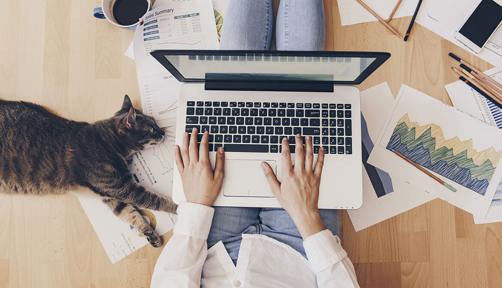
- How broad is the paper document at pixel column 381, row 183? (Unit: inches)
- 6.7 in
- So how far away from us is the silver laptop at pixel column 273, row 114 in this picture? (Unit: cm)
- 65.6 cm
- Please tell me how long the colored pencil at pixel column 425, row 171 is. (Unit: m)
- 0.169 m
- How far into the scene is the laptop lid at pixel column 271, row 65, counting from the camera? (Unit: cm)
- 57.7 cm
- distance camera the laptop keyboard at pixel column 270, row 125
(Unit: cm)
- 65.5 cm
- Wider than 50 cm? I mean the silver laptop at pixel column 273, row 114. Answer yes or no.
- no
